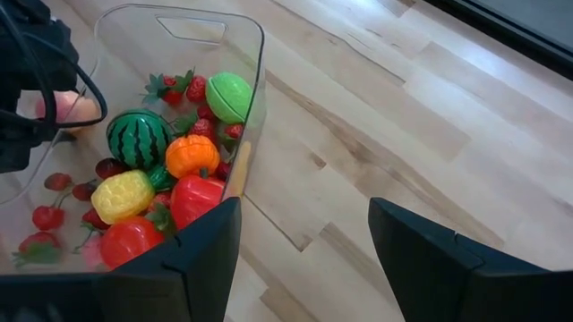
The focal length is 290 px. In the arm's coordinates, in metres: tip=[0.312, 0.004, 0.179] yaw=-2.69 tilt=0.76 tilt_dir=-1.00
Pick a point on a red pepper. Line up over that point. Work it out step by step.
Red pepper: at (199, 199)
Where the gripper would land: (318, 252)
Gap right in the image ≈ -0.102 m
Gap up in the image ≈ 0.039 m
Image right, in the arm's axes = (cos(yaw), sin(yaw)) = (cos(-2.69), sin(-2.69)) = (-0.900, -0.436)
Image up, in the arm's axes = (-sin(yaw), cos(yaw)) = (0.436, -0.900)
Move = gap right * image right + gap up * image up = -0.102 * (-0.900, -0.436) + 0.039 * (0.436, -0.900) = (0.109, 0.009) m
Target = tip + move = (0.312, 0.004) + (0.109, 0.009) = (0.421, 0.013) m
Length of the move = sqrt(0.109^2 + 0.009^2) = 0.109 m
Lined up already (within 0.02 m)? 0.109 >= 0.02, so no
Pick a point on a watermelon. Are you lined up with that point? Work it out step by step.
Watermelon: at (139, 138)
Where the gripper would land: (318, 252)
Gap right in the image ≈ -0.169 m
Gap up in the image ≈ 0.101 m
Image right, in the arm's axes = (cos(yaw), sin(yaw)) = (cos(-2.69), sin(-2.69)) = (-0.900, -0.436)
Image up, in the arm's axes = (-sin(yaw), cos(yaw)) = (0.436, -0.900)
Move = gap right * image right + gap up * image up = -0.169 * (-0.900, -0.436) + 0.101 * (0.436, -0.900) = (0.196, -0.017) m
Target = tip + move = (0.312, 0.004) + (0.196, -0.017) = (0.508, -0.013) m
Length of the move = sqrt(0.196^2 + (-0.017)^2) = 0.197 m
Lined up (within 0.02 m)? 0.197 >= 0.02, so no
